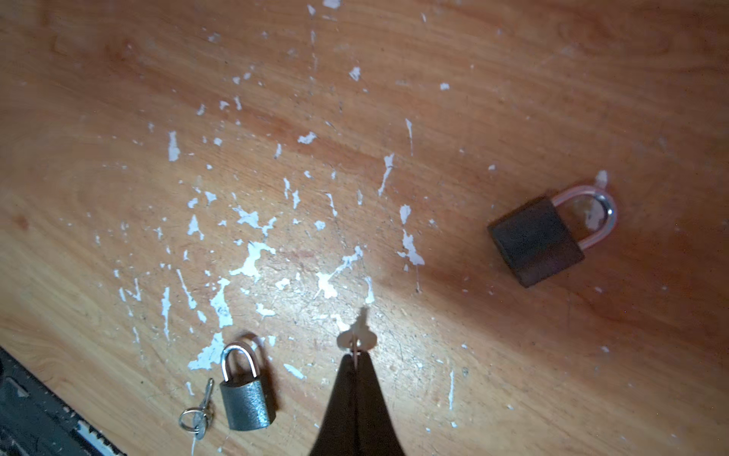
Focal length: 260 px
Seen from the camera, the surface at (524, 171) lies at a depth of five inches.
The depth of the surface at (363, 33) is six inches.
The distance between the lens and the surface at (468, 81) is five inches.
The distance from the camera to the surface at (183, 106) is seven inches.
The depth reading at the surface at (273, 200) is six inches.
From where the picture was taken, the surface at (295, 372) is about six inches away.
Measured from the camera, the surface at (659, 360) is five inches away.
